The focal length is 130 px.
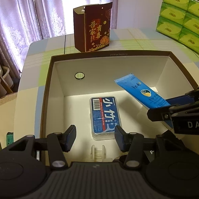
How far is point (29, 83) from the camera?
0.32 metres

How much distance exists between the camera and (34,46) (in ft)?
1.43

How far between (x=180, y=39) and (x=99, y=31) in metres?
0.42

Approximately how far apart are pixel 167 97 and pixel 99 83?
163 mm

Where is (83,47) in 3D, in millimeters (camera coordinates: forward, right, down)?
(369, -49, -162)

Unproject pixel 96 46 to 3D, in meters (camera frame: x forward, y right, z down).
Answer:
(0.384, -0.010, -0.172)

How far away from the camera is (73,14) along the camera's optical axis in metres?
0.30

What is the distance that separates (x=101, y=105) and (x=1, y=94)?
3.877ft

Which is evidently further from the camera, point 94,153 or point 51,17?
point 51,17

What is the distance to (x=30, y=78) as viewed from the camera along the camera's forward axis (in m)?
0.33

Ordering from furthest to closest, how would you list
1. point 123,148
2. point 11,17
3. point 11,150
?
point 11,17
point 123,148
point 11,150

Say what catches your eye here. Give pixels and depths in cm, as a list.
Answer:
- pale translucent hair clip [98, 152]: 22.2 cm

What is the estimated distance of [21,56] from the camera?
3.981 feet

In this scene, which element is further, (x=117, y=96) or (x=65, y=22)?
(x=65, y=22)

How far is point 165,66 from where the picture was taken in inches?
10.00

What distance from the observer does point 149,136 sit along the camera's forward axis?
236 mm

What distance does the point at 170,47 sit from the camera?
455 millimetres
